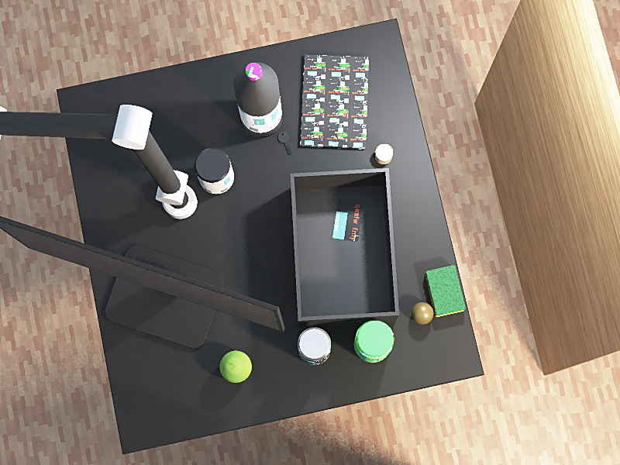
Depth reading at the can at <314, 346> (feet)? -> 7.2ft.
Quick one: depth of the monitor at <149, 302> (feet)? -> 7.6ft.
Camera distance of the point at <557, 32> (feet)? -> 7.6ft.
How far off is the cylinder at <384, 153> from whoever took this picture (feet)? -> 7.8ft.
